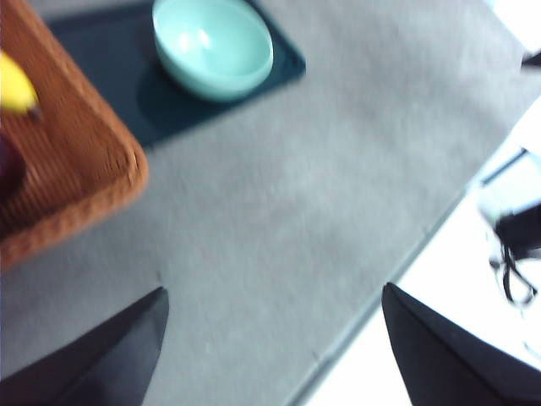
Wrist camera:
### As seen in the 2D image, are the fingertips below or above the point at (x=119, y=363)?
In the 2D image, the fingertips are above the point at (x=119, y=363).

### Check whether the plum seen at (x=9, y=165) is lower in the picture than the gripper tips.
No.

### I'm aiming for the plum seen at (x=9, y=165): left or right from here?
Left for the plum seen at (x=9, y=165).

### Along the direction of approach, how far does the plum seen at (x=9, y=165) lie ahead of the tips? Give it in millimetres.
The plum seen at (x=9, y=165) is 141 millimetres ahead.

